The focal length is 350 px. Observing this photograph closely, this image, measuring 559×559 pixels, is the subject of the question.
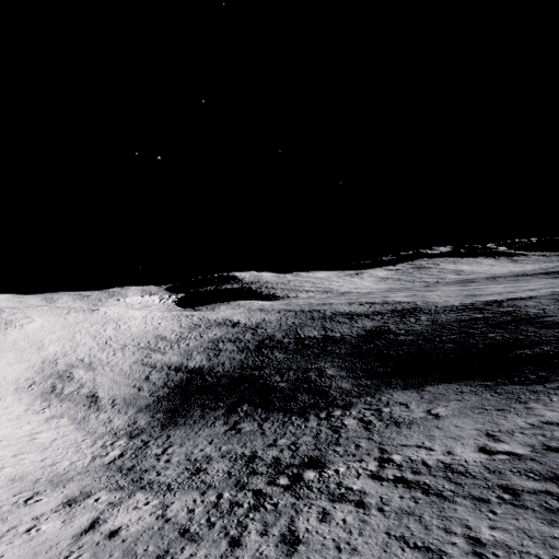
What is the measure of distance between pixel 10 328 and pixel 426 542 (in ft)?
267

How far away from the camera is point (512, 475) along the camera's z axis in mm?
12385

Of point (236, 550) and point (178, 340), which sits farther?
point (178, 340)

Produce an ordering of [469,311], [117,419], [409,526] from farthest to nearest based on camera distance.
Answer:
[469,311] → [117,419] → [409,526]

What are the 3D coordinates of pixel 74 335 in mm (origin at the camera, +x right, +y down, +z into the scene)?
(-40938, 11499, 73631)

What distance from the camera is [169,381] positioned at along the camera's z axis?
184 ft

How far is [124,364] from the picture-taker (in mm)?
62871

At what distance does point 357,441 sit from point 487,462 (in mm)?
8914

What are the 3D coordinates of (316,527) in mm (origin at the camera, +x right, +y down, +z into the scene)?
(1330, 8680, 12074)

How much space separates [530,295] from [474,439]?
57250mm

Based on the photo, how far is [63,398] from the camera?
51.1m

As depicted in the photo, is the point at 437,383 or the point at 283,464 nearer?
the point at 283,464

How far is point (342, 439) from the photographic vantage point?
75.1 ft

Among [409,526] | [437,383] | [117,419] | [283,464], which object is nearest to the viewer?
[409,526]

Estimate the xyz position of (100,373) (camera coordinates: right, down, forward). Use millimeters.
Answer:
(-28955, 15514, 59107)

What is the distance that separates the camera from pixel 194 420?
3908cm

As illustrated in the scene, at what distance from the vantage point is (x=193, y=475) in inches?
894

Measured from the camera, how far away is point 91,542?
15068mm

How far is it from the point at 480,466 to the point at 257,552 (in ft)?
30.7

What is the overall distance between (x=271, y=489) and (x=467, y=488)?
29.8 ft

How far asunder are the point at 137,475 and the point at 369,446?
1659cm

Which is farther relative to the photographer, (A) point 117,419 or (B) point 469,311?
(B) point 469,311

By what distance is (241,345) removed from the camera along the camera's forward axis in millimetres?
69370
